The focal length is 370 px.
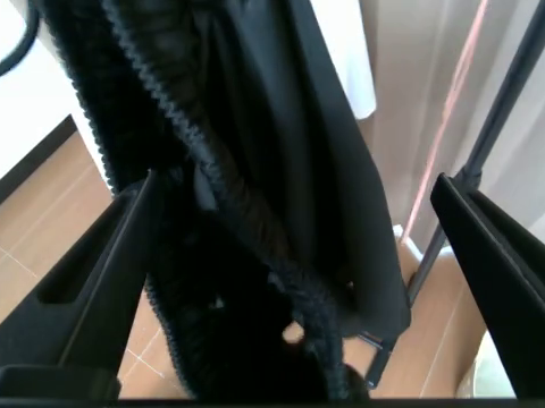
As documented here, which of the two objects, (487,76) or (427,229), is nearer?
(487,76)

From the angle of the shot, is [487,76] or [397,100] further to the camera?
[397,100]

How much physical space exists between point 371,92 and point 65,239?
1.405m

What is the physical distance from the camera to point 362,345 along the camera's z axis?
116.3 cm

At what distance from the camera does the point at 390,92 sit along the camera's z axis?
0.788 meters

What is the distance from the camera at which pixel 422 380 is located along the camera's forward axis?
109.3 cm

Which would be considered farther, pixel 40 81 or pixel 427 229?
pixel 40 81

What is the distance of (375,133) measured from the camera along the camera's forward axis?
89.4cm

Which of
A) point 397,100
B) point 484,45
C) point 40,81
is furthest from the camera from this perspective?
point 40,81

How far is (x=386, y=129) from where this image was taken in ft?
2.913

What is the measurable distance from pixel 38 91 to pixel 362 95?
1.586 metres

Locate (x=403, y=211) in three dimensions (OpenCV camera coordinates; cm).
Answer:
(43.2, 2.4, 122.7)

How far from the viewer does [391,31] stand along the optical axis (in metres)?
0.664

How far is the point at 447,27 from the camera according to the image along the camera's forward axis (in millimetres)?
654

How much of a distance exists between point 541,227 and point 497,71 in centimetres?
45.8

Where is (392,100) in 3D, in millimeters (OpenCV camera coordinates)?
(261, -227, 809)

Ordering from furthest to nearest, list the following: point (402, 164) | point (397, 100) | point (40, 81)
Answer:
point (40, 81) → point (402, 164) → point (397, 100)

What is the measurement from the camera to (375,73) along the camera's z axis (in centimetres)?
74.1

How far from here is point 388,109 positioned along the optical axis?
83.2 centimetres

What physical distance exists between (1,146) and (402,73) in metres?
1.683

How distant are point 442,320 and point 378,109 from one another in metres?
0.743

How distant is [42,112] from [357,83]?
63.70 inches

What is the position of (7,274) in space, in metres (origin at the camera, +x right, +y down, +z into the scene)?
(-1.070, 0.286, 1.478)
